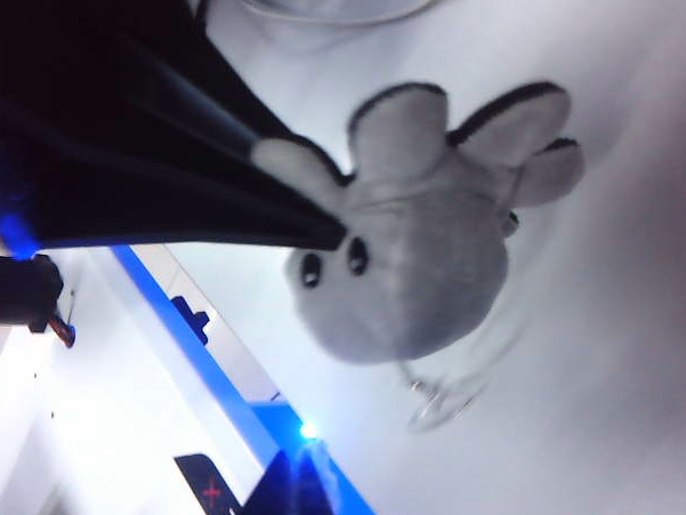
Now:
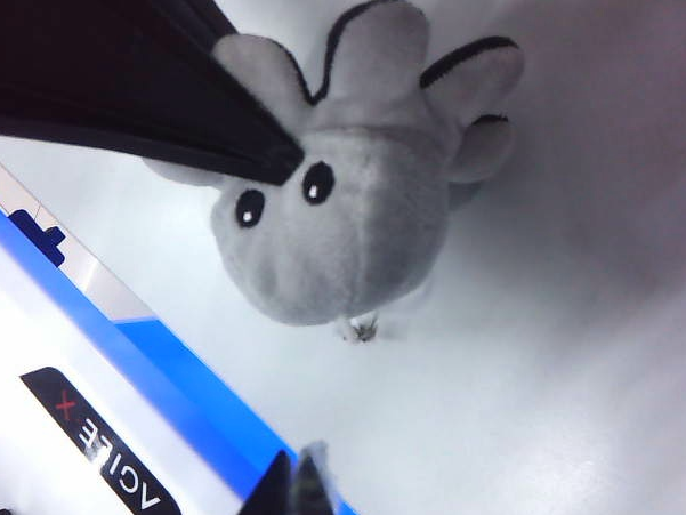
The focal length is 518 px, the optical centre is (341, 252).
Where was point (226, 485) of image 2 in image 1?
out of view
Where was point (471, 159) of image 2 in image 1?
moved
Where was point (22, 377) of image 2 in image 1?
[176, 459]
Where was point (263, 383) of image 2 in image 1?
[403, 506]
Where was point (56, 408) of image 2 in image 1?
[203, 494]
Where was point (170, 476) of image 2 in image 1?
out of view
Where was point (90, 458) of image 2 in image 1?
out of view
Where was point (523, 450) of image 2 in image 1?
out of view
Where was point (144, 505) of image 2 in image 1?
out of view
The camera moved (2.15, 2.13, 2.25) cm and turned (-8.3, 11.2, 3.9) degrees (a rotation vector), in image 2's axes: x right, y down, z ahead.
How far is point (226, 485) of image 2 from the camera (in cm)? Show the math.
In image 1: out of view, so can't triangulate
Depth by eye ≈ 23.9 cm
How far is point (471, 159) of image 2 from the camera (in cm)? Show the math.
In image 1: it moved, so can't triangulate
Depth by eye ≈ 13.4 cm
